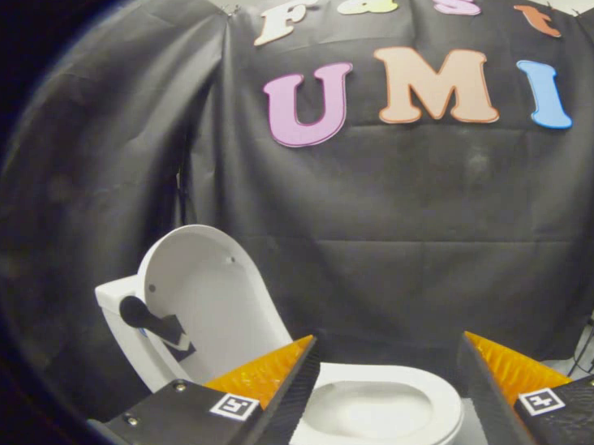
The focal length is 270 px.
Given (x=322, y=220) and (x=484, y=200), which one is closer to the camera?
(x=484, y=200)

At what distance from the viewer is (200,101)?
2.949 ft

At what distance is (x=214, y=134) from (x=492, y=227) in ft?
3.357

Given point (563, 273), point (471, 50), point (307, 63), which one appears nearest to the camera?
point (563, 273)

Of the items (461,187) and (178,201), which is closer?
(461,187)

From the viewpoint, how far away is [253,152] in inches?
37.06

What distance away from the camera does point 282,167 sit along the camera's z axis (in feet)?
2.930

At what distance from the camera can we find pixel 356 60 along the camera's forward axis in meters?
0.729

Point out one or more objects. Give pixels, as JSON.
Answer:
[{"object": "seat ring", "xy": [433, 403]}, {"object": "small white toilet", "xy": [385, 432]}, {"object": "white tank", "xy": [117, 318]}]

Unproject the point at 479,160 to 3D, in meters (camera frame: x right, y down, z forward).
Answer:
(0.503, -0.220, 0.615)

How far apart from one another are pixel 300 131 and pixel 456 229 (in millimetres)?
619

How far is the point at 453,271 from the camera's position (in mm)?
667

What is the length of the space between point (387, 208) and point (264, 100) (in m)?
0.658

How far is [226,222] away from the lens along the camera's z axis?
3.167 ft

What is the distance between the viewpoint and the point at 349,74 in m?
0.747

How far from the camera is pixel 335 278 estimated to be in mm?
837

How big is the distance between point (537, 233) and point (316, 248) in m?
0.700

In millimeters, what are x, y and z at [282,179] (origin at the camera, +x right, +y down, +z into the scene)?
(-53, -164, 894)
